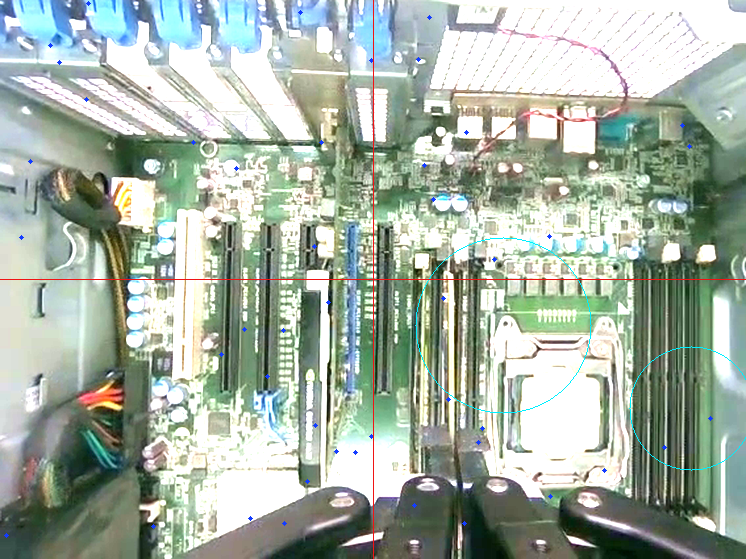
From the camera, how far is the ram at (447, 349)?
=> Approximately 28.3 centimeters.
